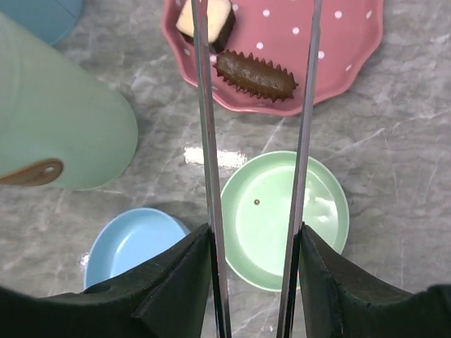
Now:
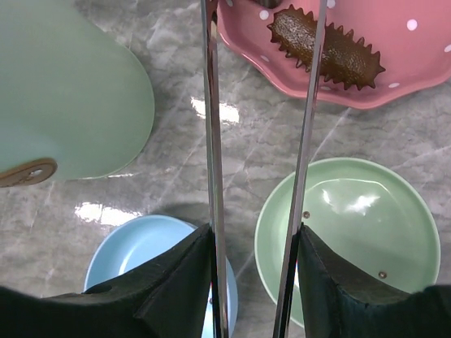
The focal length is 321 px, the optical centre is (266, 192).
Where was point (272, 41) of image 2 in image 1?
[218, 75]
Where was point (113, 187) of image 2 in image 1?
[107, 194]
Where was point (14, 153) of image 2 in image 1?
[35, 151]
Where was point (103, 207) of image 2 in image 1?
[101, 211]
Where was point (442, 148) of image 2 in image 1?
[358, 141]
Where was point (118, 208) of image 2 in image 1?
[112, 210]
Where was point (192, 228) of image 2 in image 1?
[164, 214]
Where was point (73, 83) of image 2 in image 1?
[74, 107]
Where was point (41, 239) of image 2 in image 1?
[52, 241]
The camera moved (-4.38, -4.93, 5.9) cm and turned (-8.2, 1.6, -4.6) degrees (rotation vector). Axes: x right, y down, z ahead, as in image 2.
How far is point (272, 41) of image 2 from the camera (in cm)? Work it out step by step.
Match in image 1: (218, 75)
Lens distortion: small
With the camera's turn undone = (218, 75) rotated by (8.2, -1.6, 4.6) degrees = (217, 15)
Disparity in x = 217 - 272 = -55 px
Pixels from centre = 217 - 266 = -49 px
Depth = (focal length * move right - pixels from centre * move ahead) / disparity = (321 * (-4.38) - (-49) * 5.9) / (-55) = (-1405.98 - (-289.1)) / (-55) = -1116.88 / (-55) = 20.3 cm
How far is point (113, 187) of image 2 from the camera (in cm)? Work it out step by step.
Match in image 1: (107, 194)
Lens distortion: small
With the camera's turn undone = (107, 194) rotated by (8.2, -1.6, 4.6) degrees = (96, 134)
Disparity in y = 134 - 187 = -53 px
Pixels from centre = 134 - 192 = -58 px
Depth = (focal length * move down - pixels from centre * move ahead) / disparity = (321 * (-4.93) - (-58) * 5.9) / (-53) = (-1582.53 - (-342.2)) / (-53) = -1240.33 / (-53) = 23.4 cm
